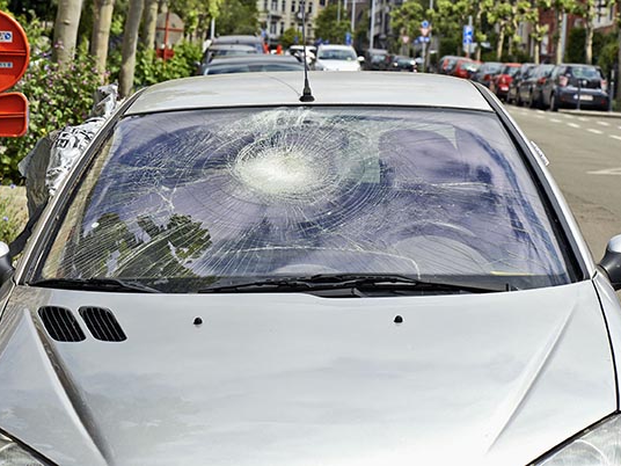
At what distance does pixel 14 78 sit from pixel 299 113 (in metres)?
4.31

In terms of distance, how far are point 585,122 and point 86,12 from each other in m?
18.6

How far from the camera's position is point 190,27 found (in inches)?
2297

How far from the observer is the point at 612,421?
3.12 m

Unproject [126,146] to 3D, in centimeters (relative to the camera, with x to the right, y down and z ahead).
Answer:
(-58, -27, 452)

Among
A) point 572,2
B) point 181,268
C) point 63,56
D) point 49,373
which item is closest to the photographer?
point 49,373

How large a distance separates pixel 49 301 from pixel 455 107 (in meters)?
1.54

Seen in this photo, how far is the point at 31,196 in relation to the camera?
8037mm

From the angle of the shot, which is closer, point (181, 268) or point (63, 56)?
point (181, 268)

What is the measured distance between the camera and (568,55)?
6814 cm

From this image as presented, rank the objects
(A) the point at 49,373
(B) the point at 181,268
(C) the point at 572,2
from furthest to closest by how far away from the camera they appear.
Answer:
(C) the point at 572,2 → (B) the point at 181,268 → (A) the point at 49,373

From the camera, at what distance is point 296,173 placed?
4367 millimetres

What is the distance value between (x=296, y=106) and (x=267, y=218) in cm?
55

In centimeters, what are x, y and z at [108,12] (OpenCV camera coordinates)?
(-306, -334, 2178)

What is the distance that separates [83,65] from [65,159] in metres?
8.97

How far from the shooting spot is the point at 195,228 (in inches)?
164

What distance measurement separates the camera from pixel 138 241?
4122 mm

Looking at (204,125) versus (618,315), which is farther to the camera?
(204,125)

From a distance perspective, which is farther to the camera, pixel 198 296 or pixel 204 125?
pixel 204 125

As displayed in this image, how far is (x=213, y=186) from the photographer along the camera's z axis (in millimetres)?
4346

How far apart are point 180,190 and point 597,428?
5.57 feet

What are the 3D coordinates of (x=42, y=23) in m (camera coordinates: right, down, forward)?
(-10.22, -7.97, 54.75)

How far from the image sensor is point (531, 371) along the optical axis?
10.8 ft
